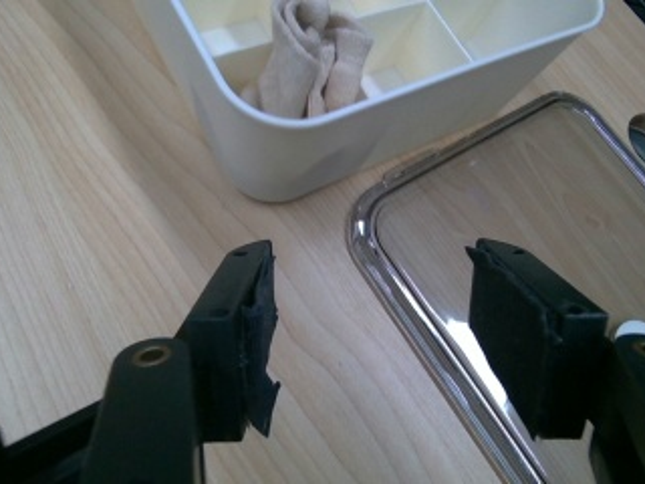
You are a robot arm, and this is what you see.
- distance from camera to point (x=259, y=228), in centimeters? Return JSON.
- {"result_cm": 21.4}
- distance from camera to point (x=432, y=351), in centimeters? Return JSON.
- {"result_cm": 20.9}
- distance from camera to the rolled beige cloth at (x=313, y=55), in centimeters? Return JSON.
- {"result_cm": 16.8}
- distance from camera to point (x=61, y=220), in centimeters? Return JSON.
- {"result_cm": 19.6}
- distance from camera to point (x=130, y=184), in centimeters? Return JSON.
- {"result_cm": 20.8}
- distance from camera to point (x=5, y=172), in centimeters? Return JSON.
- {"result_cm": 19.8}
